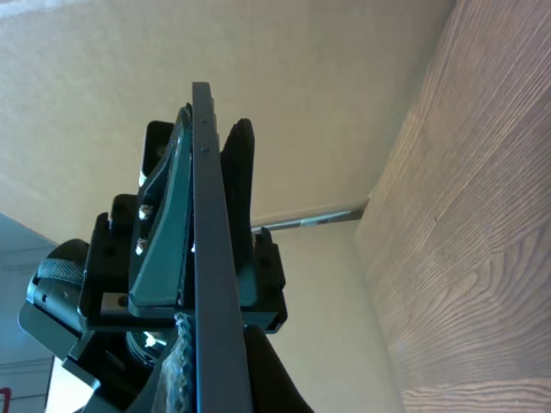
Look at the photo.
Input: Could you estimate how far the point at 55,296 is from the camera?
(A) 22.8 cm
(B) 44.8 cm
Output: A
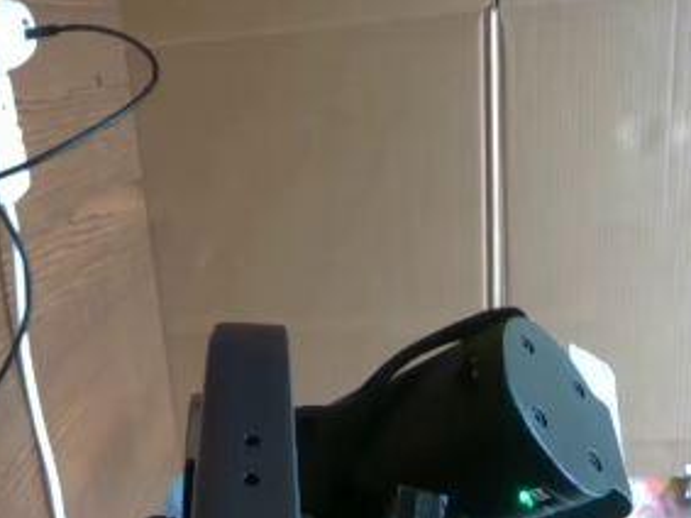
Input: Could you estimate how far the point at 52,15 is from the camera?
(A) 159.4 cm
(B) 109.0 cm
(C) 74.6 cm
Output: C
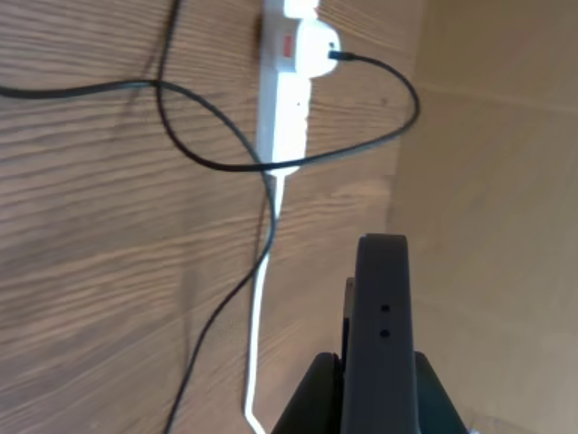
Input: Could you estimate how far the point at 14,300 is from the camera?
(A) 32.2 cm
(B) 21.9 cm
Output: A
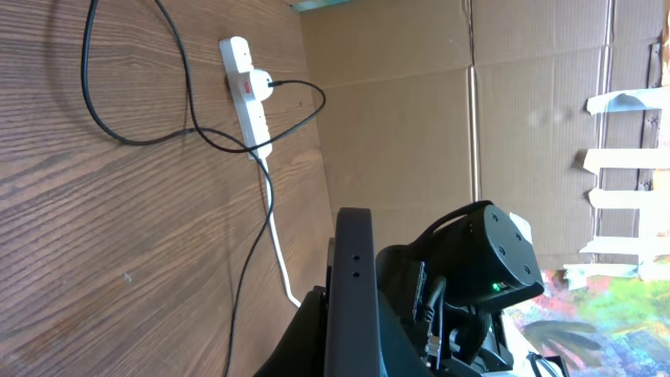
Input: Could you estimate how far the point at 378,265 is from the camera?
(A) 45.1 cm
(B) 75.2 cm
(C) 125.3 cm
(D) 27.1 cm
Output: D
